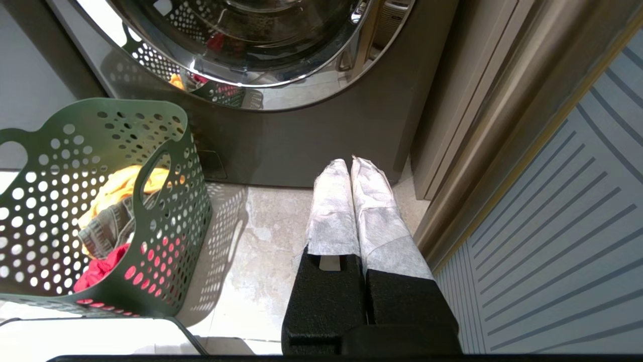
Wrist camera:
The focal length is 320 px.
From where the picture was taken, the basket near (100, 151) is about 72 centimetres away.
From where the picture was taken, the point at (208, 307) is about 72 centimetres away.
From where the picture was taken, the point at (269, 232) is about 83 centimetres away.
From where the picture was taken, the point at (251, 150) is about 77 centimetres away.
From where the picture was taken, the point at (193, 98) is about 64 centimetres away.
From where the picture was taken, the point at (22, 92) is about 69 centimetres away.
